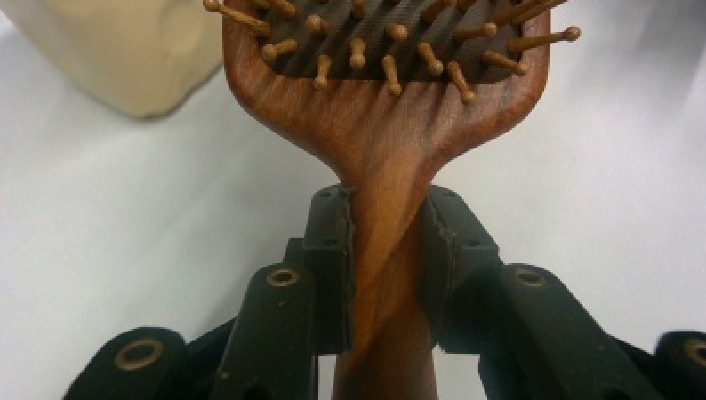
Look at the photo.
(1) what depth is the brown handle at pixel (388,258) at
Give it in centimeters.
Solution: 8.4 centimeters.
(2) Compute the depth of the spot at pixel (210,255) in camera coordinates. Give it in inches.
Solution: 7.4 inches.
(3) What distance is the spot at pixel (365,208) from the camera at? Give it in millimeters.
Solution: 84 millimeters.
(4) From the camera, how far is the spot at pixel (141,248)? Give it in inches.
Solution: 7.4 inches.
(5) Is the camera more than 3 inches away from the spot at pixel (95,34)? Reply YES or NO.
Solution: YES.
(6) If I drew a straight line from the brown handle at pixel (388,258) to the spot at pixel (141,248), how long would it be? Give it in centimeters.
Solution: 15.3 centimeters.
